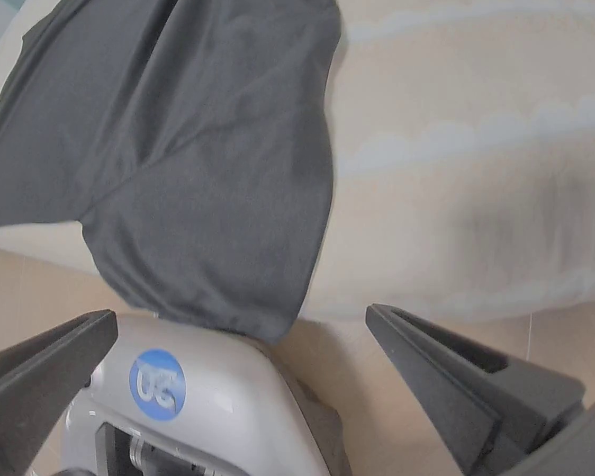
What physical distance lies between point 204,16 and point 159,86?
67mm

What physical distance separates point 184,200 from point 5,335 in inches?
58.83

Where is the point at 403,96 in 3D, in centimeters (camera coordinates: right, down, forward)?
(5.5, -6.6, 12.2)

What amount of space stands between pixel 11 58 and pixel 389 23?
0.757 metres

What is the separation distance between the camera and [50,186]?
0.586 ft

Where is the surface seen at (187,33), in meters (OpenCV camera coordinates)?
(-0.076, -0.150, 0.154)

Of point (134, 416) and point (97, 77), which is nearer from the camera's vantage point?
point (97, 77)

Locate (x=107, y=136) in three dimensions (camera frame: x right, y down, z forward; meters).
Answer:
(-0.143, -0.073, 0.164)

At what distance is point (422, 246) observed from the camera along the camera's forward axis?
4.62 inches

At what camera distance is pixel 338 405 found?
0.476 metres

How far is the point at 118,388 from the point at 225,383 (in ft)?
0.588

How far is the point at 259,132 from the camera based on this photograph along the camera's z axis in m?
0.129

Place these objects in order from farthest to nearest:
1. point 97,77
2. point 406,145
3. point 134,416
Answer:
point 134,416, point 97,77, point 406,145

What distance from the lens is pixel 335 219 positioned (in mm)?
125

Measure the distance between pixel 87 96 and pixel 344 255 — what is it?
0.838ft

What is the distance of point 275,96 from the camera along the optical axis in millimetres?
129

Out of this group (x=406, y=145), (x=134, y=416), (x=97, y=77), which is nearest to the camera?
(x=406, y=145)

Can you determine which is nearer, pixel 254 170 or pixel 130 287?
pixel 254 170

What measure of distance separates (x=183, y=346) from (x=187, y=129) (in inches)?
10.90

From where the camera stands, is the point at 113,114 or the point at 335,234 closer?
the point at 335,234

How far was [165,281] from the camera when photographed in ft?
0.476

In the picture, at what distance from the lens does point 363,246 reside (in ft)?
0.404

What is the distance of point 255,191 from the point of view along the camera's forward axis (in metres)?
0.125
